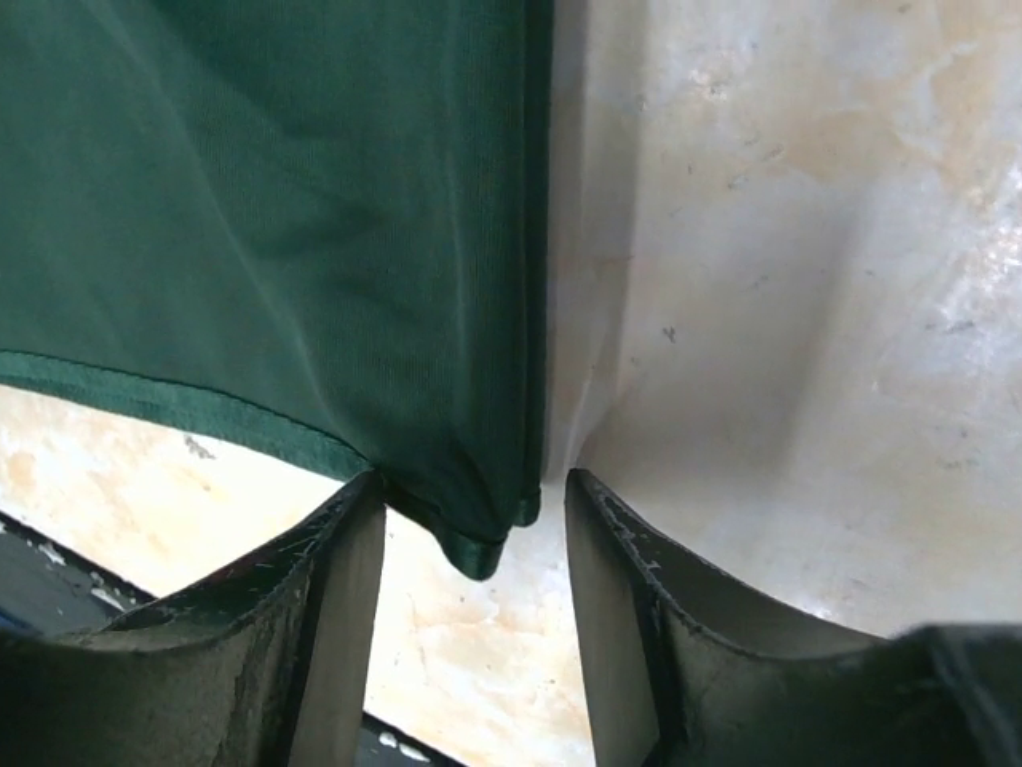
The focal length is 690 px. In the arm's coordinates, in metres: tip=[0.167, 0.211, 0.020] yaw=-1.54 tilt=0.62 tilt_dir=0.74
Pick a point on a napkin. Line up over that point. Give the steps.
Napkin: pixel (216, 208)
Where the gripper would land: (480, 478)
Gap right in the image ~ -0.067 m
Gap up in the image ~ 0.053 m
Image right, in the arm's axes = (cos(yaw), sin(yaw)) = (cos(-1.54), sin(-1.54)) = (0.031, -1.000)
Image up, in the arm's axes = (-sin(yaw), cos(yaw)) = (1.000, 0.031)
Move = gap right * image right + gap up * image up = -0.067 * (0.031, -1.000) + 0.053 * (1.000, 0.031) = (0.051, 0.069) m
New position = tip + move = (0.167, 0.211) + (0.051, 0.069) = (0.218, 0.280) m
Distance to move = sqrt(0.051**2 + 0.069**2) = 0.086 m
Lined up already (within 0.02 m)? 0.086 >= 0.02, so no
